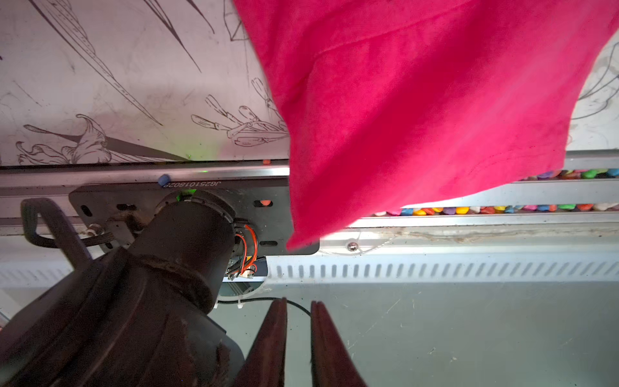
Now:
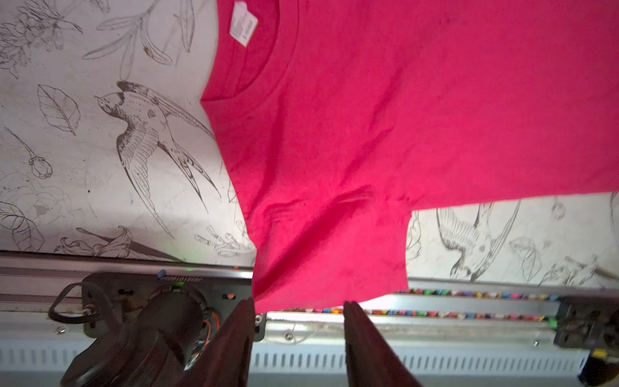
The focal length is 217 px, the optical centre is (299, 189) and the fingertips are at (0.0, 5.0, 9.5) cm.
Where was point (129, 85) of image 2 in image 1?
out of view
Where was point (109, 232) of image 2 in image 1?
[70, 127]
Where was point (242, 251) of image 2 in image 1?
[272, 135]
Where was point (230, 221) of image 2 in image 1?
[241, 82]
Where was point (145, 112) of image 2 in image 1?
out of view
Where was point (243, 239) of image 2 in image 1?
[269, 113]
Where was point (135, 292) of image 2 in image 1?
[138, 205]
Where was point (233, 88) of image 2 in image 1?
out of view
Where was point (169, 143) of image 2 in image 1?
out of view
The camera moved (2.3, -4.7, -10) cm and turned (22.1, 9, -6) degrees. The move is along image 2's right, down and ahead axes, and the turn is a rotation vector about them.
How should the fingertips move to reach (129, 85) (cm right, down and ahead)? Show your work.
Same point in image 1: out of view, so can't triangulate
Depth by eye: about 21.3 cm
Right of the camera: about -16.7 cm
Down from the camera: about -9.6 cm
Offset = (right, down, depth) - fingertips = (-16.7, -9.6, 21.3) - (0.0, 5.0, 9.5) = (-16.7, -14.6, 11.8) cm
Between the fingers? no
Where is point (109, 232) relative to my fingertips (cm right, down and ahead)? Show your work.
Same point in image 1: (70, 127)
Lens distortion: small
With the camera's turn undone = (70, 127) rotated by (-22.1, -9, 6) degrees = (7, 180)
Parallax in x = 7 - 109 = -102 px
Pixels from centre = 7 - 299 = -292 px
Depth = (focal length * move right - pixels from centre * move ahead) / parallax = (217 * 2.3 - (-292) * (-10)) / (-102) = (499.1 - 2920) / (-102) = -2420.9 / (-102) = 23.7 cm
Right of the camera: about -20.7 cm
Down from the camera: about 4.4 cm
Offset = (right, down, depth) - fingertips = (-20.7, 4.4, 23.7) - (0.0, 5.0, 9.5) = (-20.7, -0.6, 14.2) cm
Between the fingers? no
